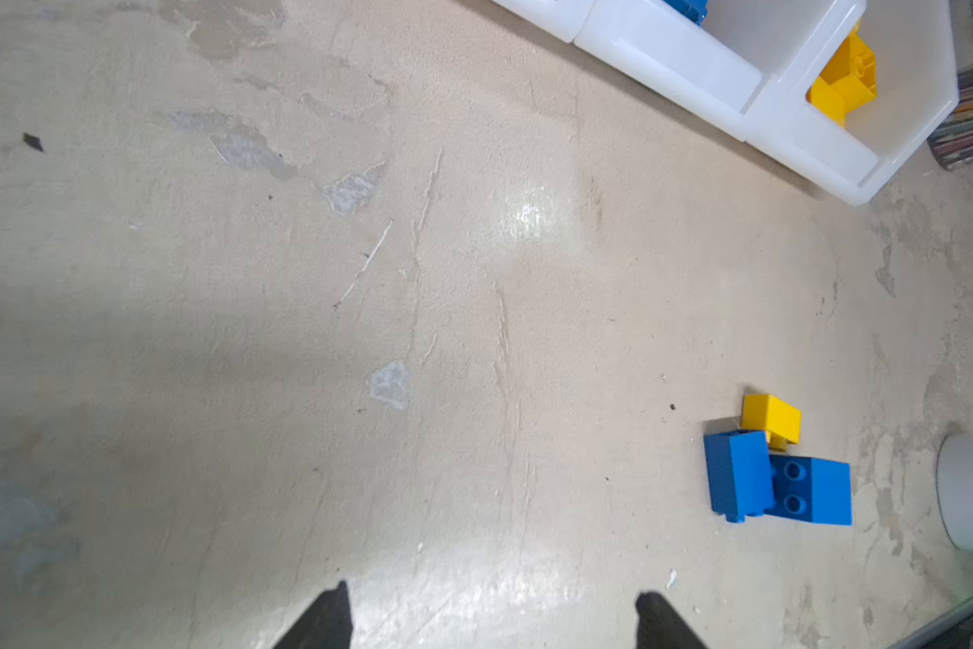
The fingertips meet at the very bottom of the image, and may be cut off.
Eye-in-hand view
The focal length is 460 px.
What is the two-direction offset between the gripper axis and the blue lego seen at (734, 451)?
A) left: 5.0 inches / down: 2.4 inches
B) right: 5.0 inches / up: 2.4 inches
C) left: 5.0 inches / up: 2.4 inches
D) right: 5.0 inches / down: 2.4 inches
D
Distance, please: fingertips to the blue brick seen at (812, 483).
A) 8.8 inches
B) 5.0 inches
A
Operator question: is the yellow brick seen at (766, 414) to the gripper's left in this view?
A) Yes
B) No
B
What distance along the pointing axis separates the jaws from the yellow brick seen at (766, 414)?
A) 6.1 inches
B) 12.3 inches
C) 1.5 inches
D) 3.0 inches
A
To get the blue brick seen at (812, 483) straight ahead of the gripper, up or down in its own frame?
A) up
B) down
B
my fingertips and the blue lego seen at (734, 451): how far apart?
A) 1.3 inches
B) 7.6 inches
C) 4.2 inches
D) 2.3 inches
B
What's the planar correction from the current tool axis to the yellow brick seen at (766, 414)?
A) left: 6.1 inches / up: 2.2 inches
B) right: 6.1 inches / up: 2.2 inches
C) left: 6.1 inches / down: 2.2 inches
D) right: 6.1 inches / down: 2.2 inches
D
